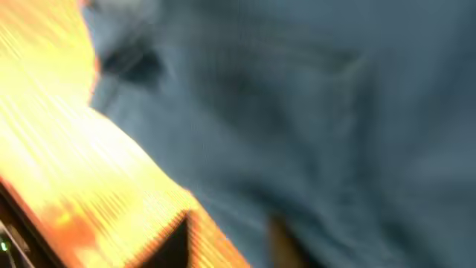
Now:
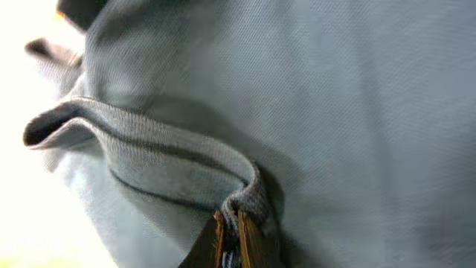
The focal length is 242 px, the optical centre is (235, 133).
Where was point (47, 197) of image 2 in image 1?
[101, 137]
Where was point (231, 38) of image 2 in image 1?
out of view
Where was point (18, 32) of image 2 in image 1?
out of view
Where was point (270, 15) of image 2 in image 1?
out of view
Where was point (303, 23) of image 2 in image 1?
out of view
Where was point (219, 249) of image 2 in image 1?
on the gripper
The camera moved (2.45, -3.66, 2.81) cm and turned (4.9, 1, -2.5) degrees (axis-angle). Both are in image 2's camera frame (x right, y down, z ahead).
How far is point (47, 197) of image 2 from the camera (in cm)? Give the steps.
In image 1: (101, 137)
Lens distortion: small
Without the rotation = (101, 137) rotated by (-4.9, -1, 2.5) degrees = (94, 152)
Disparity in x = 94 - 47 = 47 px
Pixels from centre = 94 - 235 = -141 px
Depth = (focal length × move right - pixels from centre × move ahead) / disparity = (242 × 2.45 - (-141) × 2.81) / 47 = (592.9 - (-396.21)) / 47 = 989.11 / 47 = 21.0 cm
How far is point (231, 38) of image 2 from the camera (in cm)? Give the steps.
In image 1: out of view, so can't triangulate
Depth ≈ 10.9 cm
